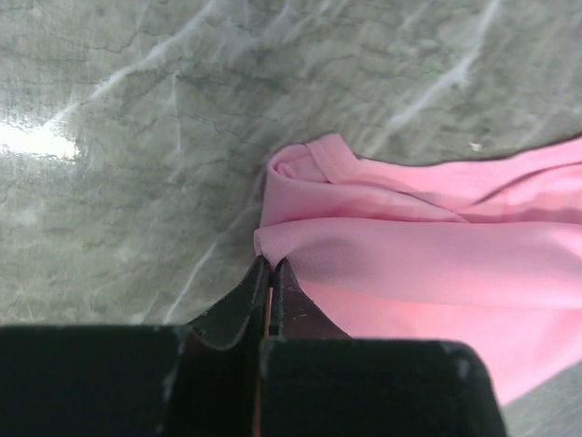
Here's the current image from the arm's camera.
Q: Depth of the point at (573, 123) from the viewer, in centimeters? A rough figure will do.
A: 20 cm
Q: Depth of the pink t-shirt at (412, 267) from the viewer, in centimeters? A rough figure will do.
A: 16 cm
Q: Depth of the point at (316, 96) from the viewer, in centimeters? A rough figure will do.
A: 15 cm
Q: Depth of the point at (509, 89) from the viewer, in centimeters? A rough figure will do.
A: 18 cm
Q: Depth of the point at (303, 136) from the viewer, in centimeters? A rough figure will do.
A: 15 cm
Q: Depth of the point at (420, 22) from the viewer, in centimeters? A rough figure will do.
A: 15 cm
